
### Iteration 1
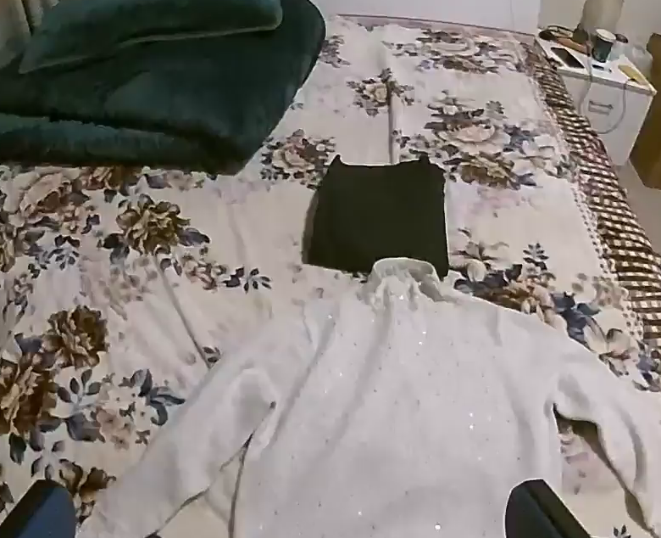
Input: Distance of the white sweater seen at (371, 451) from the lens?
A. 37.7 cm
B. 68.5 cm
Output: B.
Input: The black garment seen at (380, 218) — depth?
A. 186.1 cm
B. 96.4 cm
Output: B.
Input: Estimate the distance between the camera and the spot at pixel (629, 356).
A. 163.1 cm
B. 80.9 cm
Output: B.
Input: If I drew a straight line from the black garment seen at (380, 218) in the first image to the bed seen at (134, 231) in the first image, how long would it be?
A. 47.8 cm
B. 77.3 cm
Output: A.
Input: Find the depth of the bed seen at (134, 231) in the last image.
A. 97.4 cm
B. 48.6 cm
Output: A.

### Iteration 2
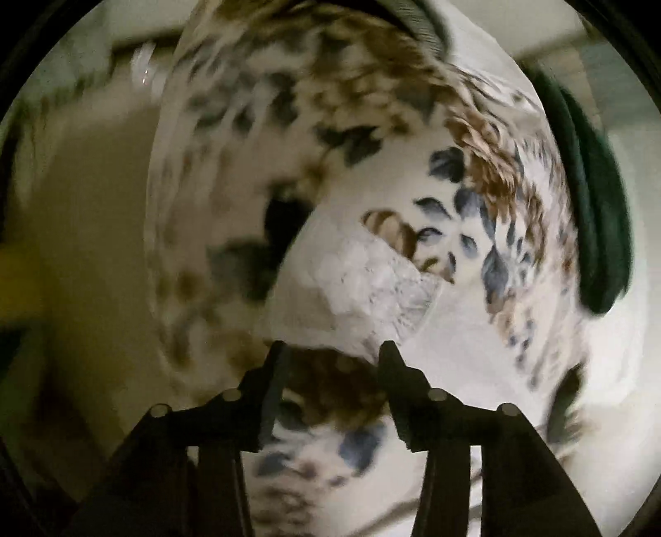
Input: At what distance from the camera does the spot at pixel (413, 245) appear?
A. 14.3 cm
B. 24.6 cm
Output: A.
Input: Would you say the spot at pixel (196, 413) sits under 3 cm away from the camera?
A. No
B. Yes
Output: A.
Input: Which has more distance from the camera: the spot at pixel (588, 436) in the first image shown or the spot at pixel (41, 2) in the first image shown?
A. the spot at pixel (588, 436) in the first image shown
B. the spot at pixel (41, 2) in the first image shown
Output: B.
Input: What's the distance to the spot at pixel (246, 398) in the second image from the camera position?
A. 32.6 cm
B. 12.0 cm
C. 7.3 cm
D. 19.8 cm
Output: C.
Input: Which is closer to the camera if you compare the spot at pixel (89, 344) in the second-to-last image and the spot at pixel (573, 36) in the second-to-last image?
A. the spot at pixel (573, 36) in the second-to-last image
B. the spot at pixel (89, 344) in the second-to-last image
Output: B.
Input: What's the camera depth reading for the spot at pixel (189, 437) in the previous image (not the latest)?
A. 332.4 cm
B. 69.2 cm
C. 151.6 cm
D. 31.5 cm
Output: B.
